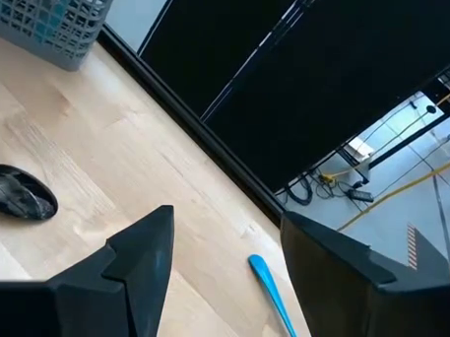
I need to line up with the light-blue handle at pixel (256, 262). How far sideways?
4.9 cm right
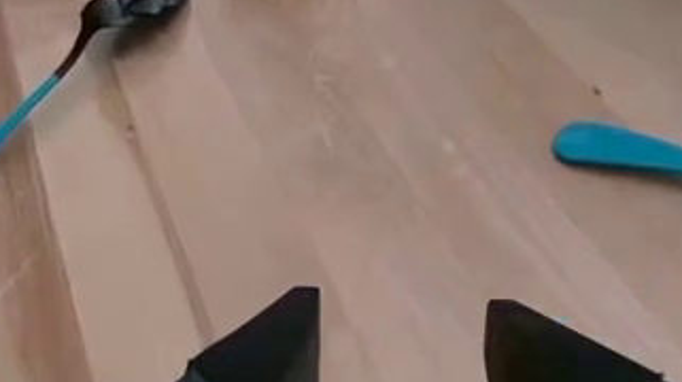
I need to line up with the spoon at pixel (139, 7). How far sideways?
11.7 cm left
